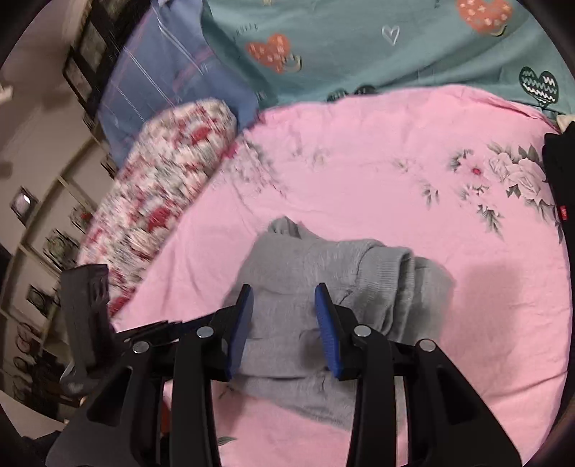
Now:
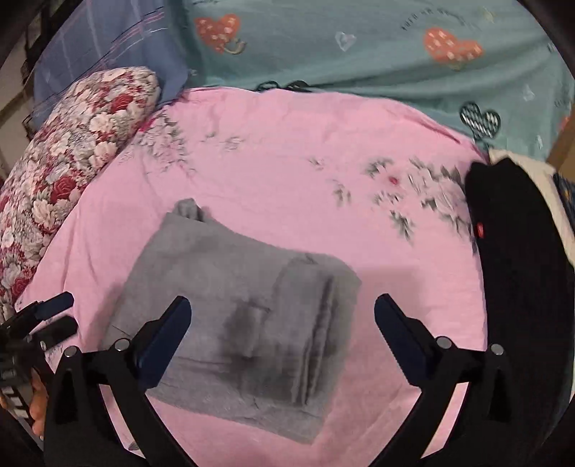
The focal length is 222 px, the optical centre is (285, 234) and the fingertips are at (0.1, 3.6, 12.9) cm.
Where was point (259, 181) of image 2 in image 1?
[350, 192]
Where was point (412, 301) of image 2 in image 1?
[504, 298]
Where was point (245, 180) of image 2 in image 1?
[338, 192]
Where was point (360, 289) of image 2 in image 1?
[454, 289]
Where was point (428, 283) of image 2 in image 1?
[519, 277]
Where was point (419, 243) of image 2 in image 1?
[508, 235]
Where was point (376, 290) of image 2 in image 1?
[470, 290]
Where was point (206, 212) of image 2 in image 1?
[302, 227]
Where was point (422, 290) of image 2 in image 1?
[514, 286]
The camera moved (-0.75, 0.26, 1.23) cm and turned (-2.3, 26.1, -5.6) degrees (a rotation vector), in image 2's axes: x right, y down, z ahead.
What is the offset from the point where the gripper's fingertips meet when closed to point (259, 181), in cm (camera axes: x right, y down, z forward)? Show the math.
In image 1: (350, 192)
Lens distortion: small
With the camera's turn undone = (350, 192) rotated by (2.3, -26.1, 5.6) degrees = (251, 185)
Parallax in x = 251 - 259 = -8 px, too small to triangulate
Estimated depth ≈ 34.9 cm
Right of the camera ≈ -4.2 cm
Down from the camera ≈ -8.5 cm
Offset = (right, down, depth) - fingertips = (-4.2, -8.5, 34.9) - (0.1, 3.6, 12.9) = (-4.3, -12.1, 22.0) cm
Between the fingers? no
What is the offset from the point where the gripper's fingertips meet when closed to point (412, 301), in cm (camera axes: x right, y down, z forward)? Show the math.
In image 1: (504, 298)
Lens distortion: too large to triangulate
Estimated depth ≈ 23.6 cm
Right of the camera ≈ 16.0 cm
Down from the camera ≈ 8.4 cm
Offset = (right, down, depth) - fingertips = (16.0, 8.4, 23.6) - (0.1, 3.6, 12.9) = (15.9, 4.8, 10.7) cm
Between the fingers? no
